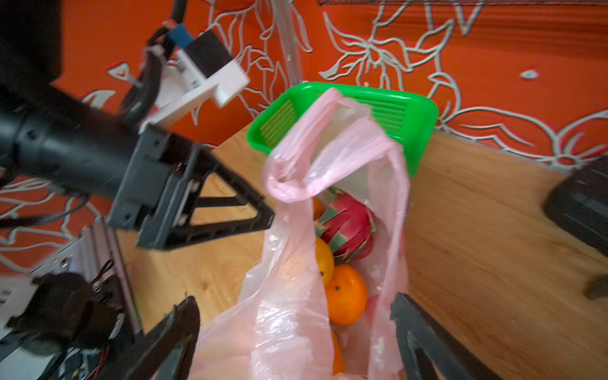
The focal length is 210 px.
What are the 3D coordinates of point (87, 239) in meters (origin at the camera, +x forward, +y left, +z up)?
(0.539, 0.531, -0.132)

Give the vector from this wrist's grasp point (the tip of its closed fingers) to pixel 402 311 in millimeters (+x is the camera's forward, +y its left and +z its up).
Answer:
(-7, -44, 1)

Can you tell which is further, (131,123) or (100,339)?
(100,339)

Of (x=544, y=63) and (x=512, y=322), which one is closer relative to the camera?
(x=512, y=322)

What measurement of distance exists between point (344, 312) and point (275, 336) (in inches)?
4.74

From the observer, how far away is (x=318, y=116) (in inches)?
8.11

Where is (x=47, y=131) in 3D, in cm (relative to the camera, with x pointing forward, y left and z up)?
(12.6, 14.8, 2.9)

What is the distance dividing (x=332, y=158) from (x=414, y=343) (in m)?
0.135

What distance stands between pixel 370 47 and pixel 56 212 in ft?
2.852

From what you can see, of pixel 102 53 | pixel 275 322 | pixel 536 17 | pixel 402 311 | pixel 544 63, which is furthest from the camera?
pixel 102 53

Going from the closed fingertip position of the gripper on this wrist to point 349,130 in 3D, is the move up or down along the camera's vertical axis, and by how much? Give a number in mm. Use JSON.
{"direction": "up", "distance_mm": 97}

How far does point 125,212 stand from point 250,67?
26.53 inches

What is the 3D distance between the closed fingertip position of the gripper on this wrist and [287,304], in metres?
0.139

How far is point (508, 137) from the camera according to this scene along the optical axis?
448 mm

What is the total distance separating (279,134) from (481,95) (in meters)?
0.462

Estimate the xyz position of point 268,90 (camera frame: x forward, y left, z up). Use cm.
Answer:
(77.4, 10.3, 31.8)

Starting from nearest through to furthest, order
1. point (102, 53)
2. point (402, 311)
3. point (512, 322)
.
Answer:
point (402, 311), point (512, 322), point (102, 53)

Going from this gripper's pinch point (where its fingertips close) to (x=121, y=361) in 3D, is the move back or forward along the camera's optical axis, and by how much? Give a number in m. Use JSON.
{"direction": "back", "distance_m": 0.033}

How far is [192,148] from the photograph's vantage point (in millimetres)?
128

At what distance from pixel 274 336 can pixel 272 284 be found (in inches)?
1.72

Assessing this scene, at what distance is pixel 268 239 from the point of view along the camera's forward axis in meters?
0.225

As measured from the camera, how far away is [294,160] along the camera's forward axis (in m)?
0.197

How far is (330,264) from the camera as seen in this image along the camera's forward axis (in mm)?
287

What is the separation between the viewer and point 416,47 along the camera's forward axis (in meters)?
0.478

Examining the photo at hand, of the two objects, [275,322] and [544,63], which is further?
[544,63]

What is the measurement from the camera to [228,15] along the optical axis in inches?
23.00

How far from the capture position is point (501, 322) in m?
0.283
